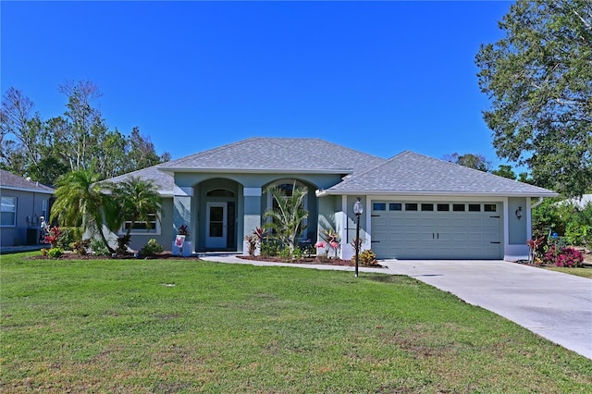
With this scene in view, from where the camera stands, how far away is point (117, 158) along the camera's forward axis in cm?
3791

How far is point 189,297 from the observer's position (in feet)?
24.9

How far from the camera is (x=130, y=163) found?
4075 centimetres

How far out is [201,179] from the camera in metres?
16.2

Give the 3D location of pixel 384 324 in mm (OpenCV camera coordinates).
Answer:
(1290, 1857, 5820)

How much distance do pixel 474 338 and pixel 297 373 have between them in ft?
8.67

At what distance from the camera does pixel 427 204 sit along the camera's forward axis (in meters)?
15.4

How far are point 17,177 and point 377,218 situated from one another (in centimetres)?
2023

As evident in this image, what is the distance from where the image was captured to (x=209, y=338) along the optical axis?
5.01 m

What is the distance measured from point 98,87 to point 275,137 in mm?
21233

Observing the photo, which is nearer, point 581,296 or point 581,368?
point 581,368

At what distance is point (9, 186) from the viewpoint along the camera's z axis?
64.7 ft

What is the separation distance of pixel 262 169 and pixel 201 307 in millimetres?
9810

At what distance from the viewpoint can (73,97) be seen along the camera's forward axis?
3359cm

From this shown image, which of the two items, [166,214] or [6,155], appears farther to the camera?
[6,155]

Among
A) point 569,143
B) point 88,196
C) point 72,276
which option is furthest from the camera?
point 569,143

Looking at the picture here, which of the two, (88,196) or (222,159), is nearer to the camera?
(88,196)

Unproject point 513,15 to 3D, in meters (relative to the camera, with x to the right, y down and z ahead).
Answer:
(12.23, -10.21, 22.39)

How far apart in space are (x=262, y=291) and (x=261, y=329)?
9.65ft

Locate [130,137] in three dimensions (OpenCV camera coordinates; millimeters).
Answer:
(-17160, -6201, 41438)

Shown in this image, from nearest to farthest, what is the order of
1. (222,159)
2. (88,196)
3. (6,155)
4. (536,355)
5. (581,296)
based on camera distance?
(536,355) → (581,296) → (88,196) → (222,159) → (6,155)

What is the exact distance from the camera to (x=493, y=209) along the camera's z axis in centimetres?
1553

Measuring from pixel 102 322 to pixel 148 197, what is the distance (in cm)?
991
